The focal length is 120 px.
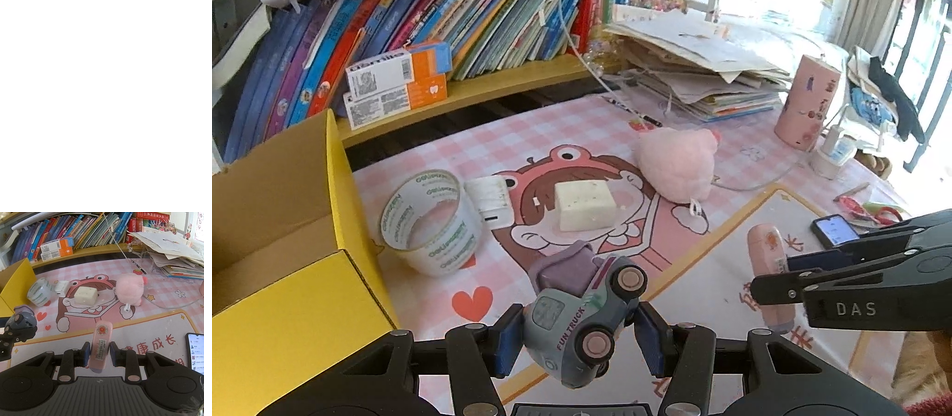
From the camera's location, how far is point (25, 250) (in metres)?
0.420

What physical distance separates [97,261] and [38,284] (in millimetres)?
269

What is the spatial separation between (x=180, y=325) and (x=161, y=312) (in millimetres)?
67

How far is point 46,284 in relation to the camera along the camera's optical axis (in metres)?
0.295

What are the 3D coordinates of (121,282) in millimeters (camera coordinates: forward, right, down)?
(269, 45, -76)

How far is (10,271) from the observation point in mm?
338

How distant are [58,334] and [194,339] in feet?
1.090

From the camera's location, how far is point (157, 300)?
0.314m

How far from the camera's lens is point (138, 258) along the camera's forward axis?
1.584ft

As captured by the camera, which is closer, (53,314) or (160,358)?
(160,358)

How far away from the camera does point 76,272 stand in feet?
1.403

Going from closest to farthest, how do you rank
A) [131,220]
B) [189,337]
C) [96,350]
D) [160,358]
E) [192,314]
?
[160,358]
[96,350]
[189,337]
[192,314]
[131,220]

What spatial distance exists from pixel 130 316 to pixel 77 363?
217 millimetres

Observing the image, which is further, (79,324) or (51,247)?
(51,247)

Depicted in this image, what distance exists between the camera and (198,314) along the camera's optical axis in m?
0.274

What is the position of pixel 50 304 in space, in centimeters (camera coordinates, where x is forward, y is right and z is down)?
(32.8, -15.5, -2.9)

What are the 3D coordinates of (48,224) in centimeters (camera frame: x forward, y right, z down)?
(36.4, -23.4, -40.2)

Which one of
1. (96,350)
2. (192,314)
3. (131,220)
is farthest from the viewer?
(131,220)

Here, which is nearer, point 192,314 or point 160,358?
point 160,358

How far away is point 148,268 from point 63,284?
1.089 ft

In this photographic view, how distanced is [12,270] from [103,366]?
474 millimetres

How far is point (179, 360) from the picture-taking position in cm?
20.3

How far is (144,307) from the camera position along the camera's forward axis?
300mm
